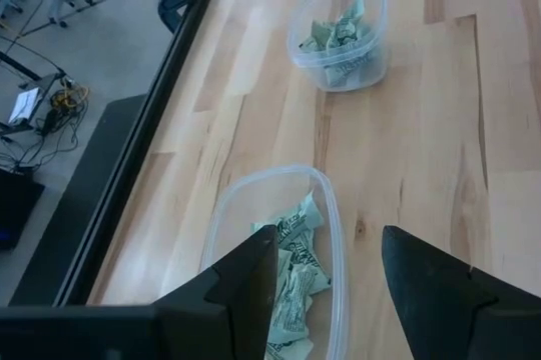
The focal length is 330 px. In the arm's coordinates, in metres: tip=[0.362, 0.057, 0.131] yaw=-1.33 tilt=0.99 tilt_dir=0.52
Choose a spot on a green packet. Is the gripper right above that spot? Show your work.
Green packet: pixel (302, 219)
Spot straight below the gripper: (395, 313)
Error right in the image ≈ -0.051 m
Error up in the image ≈ 0.062 m
Image right, in the arm's axes = (cos(yaw), sin(yaw)) = (cos(-1.33), sin(-1.33)) = (0.238, -0.971)
Image up, in the arm's axes = (-sin(yaw), cos(yaw)) = (0.971, 0.238)
Move = error right * image right + error up * image up = -0.051 * (0.238, -0.971) + 0.062 * (0.971, 0.238) = (0.048, 0.064) m
New position = tip + move = (0.362, 0.057) + (0.048, 0.064) = (0.410, 0.121) m
Distance to move = sqrt(0.048^2 + 0.064^2) = 0.080 m
Lined up (within 0.02 m)? 0.080 >= 0.02, so no
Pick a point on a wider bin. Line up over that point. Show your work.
Wider bin: pixel (268, 191)
Spot straight below the gripper: (395, 313)
Error right in the image ≈ -0.093 m
Error up in the image ≈ 0.109 m
Image right, in the arm's axes = (cos(yaw), sin(yaw)) = (cos(-1.33), sin(-1.33)) = (0.238, -0.971)
Image up, in the arm's axes = (-sin(yaw), cos(yaw)) = (0.971, 0.238)
Move = error right * image right + error up * image up = -0.093 * (0.238, -0.971) + 0.109 * (0.971, 0.238) = (0.084, 0.116) m
New position = tip + move = (0.362, 0.057) + (0.084, 0.116) = (0.446, 0.173) m
Distance to move = sqrt(0.084^2 + 0.116^2) = 0.143 m
Lined up to begin with (within 0.02 m)? 0.143 >= 0.02, so no
